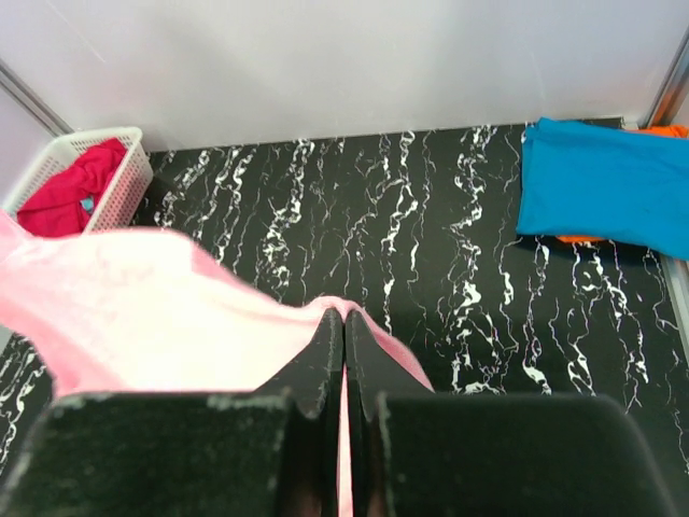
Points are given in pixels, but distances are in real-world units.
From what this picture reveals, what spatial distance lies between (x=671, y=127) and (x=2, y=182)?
123.1cm

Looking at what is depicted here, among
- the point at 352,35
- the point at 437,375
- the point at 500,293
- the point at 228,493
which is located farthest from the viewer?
the point at 352,35

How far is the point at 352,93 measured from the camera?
770 mm

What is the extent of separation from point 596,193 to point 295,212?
496mm

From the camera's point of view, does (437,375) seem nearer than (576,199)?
Yes

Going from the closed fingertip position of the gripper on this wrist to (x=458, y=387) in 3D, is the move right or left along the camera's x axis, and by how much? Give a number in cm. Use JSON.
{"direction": "right", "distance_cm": 14.8}

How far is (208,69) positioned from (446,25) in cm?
42.5

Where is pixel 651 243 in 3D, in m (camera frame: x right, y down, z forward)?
(0.415, -0.026, 0.571)

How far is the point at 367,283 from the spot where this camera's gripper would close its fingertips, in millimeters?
528

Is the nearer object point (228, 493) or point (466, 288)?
point (228, 493)

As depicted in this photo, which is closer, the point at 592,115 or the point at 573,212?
the point at 573,212

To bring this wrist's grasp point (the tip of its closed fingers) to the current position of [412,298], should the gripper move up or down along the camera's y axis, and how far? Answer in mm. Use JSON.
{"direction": "down", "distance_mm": 35}

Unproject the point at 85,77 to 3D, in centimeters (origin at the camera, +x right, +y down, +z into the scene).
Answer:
(-51.4, -36.4, 81.4)

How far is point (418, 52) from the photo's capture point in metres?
0.682

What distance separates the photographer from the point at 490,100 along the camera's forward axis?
0.744m

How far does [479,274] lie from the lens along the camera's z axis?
0.640 metres

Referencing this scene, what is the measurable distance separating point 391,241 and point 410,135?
24.8 centimetres

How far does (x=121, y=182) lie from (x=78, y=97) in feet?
0.744

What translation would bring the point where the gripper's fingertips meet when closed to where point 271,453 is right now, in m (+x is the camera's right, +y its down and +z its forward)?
(-0.004, -0.004, -0.116)

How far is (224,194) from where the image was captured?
0.857 meters

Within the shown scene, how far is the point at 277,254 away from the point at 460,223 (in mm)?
318

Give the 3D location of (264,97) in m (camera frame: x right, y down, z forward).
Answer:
(-0.162, -0.317, 0.803)

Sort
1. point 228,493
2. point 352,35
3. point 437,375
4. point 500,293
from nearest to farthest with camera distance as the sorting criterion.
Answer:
1. point 228,493
2. point 437,375
3. point 500,293
4. point 352,35

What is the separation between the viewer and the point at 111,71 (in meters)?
0.795

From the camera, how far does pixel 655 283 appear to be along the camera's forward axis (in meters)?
0.573

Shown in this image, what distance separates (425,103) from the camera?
770mm

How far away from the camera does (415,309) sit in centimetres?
63.5
